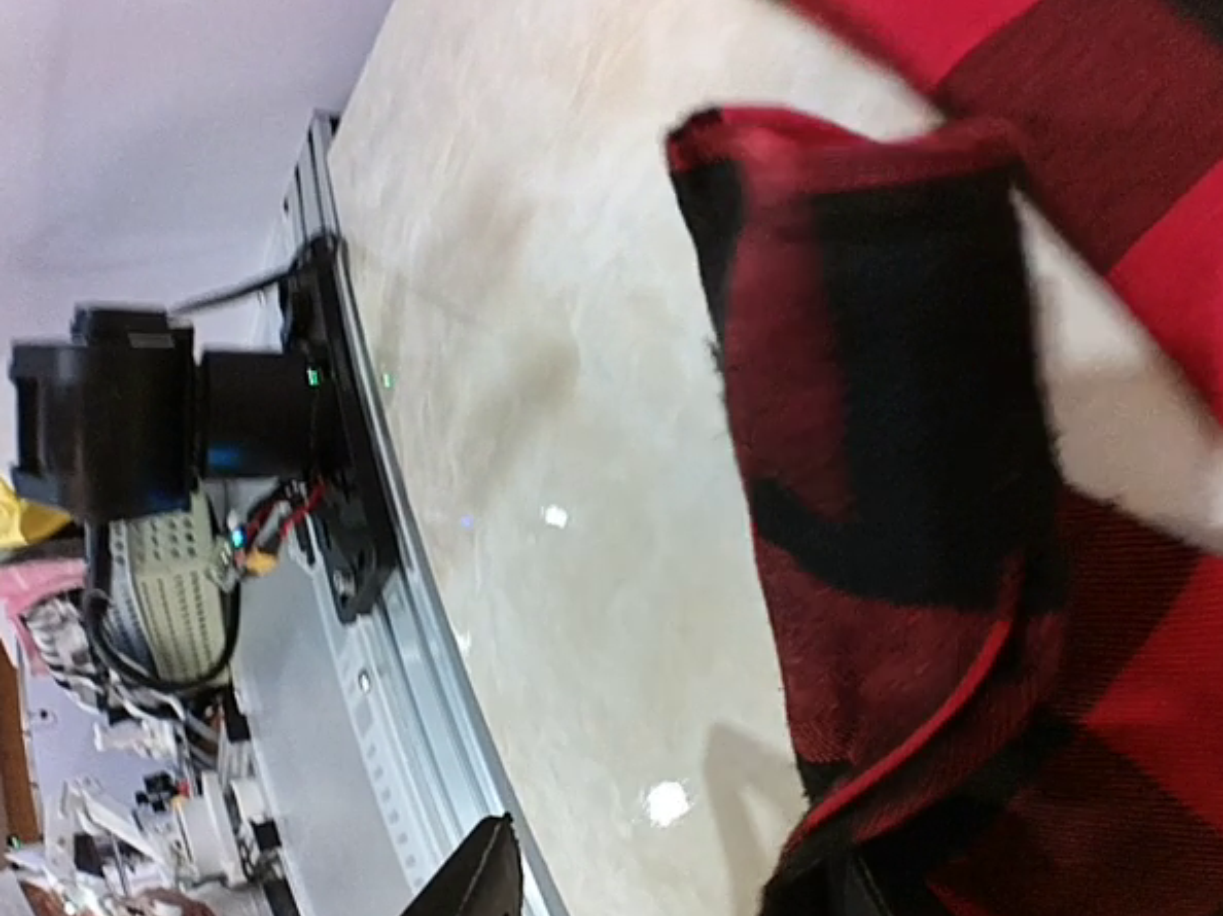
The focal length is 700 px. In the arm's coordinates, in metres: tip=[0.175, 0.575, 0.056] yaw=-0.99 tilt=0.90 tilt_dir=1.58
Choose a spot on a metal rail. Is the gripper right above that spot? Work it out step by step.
Metal rail: at (423, 632)
Going straight down, the gripper lands at: (803, 783)
Error right in the image ≈ -0.175 m
Error up in the image ≈ 0.001 m
Image right, in the arm's axes = (cos(yaw), sin(yaw)) = (cos(-0.99), sin(-0.99)) = (0.549, -0.836)
Image up, in the arm's axes = (-sin(yaw), cos(yaw)) = (0.836, 0.549)
Move = error right × image right + error up × image up = -0.175 × (0.549, -0.836) + 0.001 × (0.836, 0.549) = (-0.095, 0.147) m
Target = tip + move = (0.175, 0.575) + (-0.095, 0.147) = (0.080, 0.722) m
Length of the move = √((-0.095)² + 0.147²) = 0.175 m
Lined up (within 0.02 m)? 0.175 ≥ 0.02, so no
